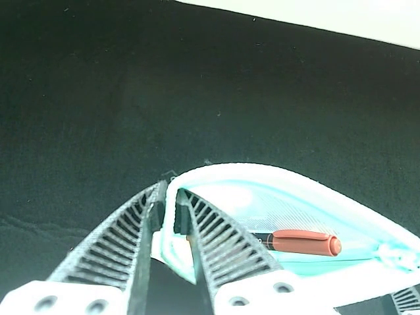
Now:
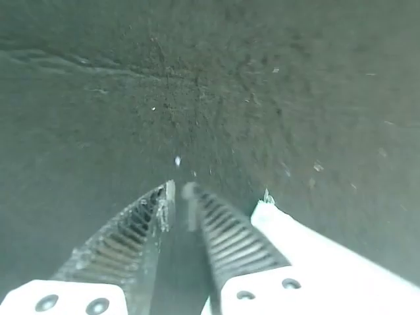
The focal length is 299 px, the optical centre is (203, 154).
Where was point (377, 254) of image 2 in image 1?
out of view
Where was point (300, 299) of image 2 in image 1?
on the gripper
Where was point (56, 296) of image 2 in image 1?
on the gripper
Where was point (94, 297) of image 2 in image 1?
on the gripper
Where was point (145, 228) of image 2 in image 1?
on the gripper
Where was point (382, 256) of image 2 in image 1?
out of view
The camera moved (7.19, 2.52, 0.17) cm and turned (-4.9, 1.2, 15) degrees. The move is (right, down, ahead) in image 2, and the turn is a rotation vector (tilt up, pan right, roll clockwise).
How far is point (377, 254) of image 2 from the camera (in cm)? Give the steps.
Match in image 1: out of view, so can't triangulate
Depth by eye ≈ 22.3 cm
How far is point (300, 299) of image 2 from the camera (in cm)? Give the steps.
Match in image 1: it moves with the camera, so can't triangulate
Depth by eye ≈ 7.2 cm
